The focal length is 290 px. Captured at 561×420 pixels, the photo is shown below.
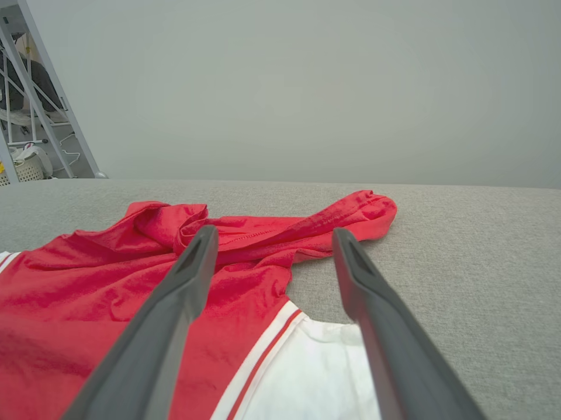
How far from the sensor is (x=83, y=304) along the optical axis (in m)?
0.215

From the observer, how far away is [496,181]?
520mm

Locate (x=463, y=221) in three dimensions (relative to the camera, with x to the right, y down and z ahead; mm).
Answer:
(186, 12, 302)

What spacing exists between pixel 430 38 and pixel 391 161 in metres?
0.203

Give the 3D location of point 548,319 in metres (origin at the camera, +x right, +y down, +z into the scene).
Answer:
(0.189, 0.078, 0.206)

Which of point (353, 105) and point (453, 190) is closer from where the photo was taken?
point (453, 190)

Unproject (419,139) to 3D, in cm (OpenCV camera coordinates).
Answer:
(24.2, -12.4, 51.3)

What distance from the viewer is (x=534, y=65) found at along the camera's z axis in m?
0.417

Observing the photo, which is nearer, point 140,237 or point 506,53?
point 140,237

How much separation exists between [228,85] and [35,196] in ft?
1.224

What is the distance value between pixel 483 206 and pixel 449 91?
233 millimetres

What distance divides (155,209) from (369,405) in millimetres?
229

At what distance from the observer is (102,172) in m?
0.751

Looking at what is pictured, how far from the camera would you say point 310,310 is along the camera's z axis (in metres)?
0.212

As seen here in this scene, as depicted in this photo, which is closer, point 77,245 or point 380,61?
point 77,245

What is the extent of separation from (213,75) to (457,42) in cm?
40.3

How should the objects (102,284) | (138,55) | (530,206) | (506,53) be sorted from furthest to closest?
(138,55), (506,53), (530,206), (102,284)

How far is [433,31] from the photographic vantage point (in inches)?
16.63

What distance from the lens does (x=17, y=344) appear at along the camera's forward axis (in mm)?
178

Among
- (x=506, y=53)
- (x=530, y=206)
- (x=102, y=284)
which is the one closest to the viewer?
(x=102, y=284)

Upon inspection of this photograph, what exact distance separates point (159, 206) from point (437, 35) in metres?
0.456

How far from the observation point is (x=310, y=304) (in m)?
0.216

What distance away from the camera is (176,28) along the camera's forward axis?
50.1 centimetres
